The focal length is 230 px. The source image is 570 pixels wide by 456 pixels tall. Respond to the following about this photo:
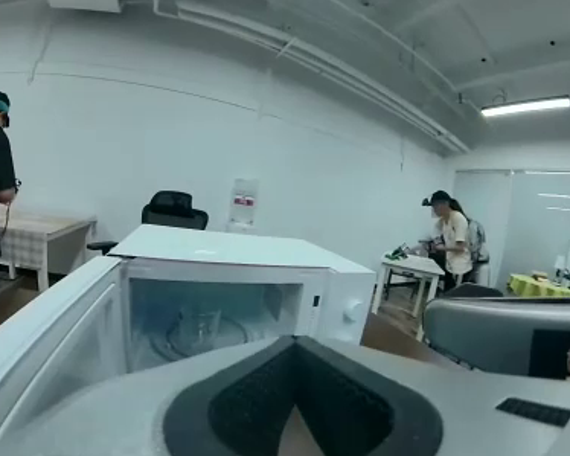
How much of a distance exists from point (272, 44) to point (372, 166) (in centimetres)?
211.4

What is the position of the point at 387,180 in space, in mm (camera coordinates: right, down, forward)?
(1601, -737, 3355)

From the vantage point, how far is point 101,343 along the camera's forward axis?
22.8 centimetres

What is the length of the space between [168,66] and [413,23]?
9.717 ft

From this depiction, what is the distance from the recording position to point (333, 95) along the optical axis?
279.8cm

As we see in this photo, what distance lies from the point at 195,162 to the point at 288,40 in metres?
1.55

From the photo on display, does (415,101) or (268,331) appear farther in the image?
(415,101)

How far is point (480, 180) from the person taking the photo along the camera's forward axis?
11.259ft

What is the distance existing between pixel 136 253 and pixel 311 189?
2635mm

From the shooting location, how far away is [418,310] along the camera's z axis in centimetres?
259.8

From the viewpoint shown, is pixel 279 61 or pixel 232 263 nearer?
pixel 232 263

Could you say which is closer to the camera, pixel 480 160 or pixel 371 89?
pixel 371 89

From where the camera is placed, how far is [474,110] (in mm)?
3274

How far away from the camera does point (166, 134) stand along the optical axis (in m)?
2.10

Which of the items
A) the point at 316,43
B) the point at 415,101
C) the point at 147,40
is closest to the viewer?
the point at 147,40

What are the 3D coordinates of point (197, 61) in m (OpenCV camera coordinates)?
(-0.959, -1.794, 2.085)

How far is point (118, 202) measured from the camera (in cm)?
199.0

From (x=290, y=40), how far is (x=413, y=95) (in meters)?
2.39

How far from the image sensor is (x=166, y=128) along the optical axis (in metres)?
2.09

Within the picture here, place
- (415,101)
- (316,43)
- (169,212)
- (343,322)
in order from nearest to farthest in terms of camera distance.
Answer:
(343,322), (169,212), (316,43), (415,101)

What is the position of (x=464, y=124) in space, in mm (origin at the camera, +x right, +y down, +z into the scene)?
(3618, -2101, 3692)

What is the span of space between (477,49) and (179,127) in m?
4.07

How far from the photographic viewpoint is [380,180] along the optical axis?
3282 millimetres
